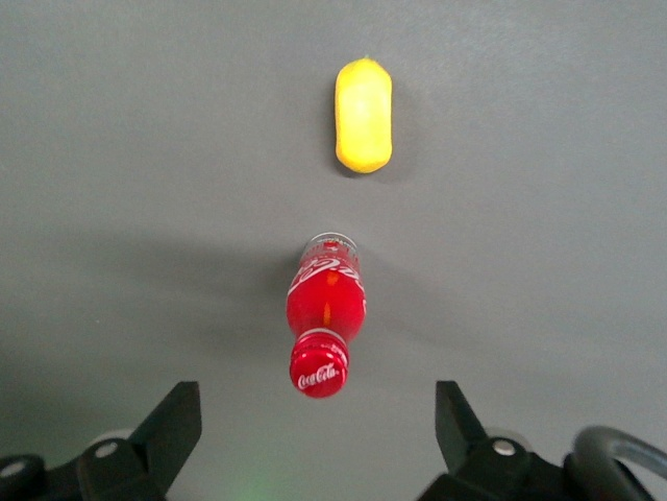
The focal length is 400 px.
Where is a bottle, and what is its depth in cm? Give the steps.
Pixel: (325, 294)
Endpoints: (287, 315), (365, 315)
Apparent span = 365 − 287 = 78 px
Real span ≈ 4.8 cm
Depth = focal length × real span ÷ apparent span = 400 × 4.8 ÷ 78 = 24.6 cm
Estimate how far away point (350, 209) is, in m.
0.352
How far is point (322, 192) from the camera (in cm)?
34.9
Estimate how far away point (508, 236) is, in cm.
36.0
